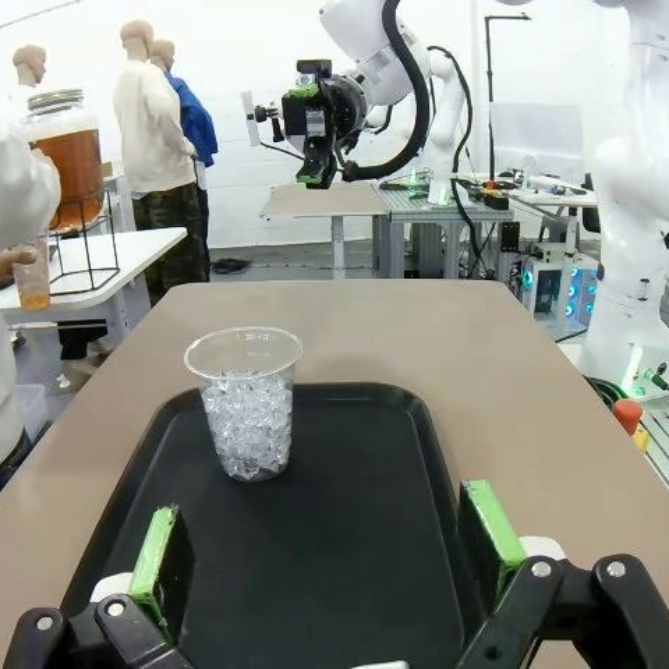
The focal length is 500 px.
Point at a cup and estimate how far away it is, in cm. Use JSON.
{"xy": [251, 377], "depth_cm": 36.3}
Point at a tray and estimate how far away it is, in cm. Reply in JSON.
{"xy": [332, 565], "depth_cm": 32.8}
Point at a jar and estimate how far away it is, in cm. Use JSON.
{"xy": [59, 126], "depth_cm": 72.3}
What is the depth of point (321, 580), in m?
0.32
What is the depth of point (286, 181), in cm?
387.9
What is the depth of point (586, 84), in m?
3.45
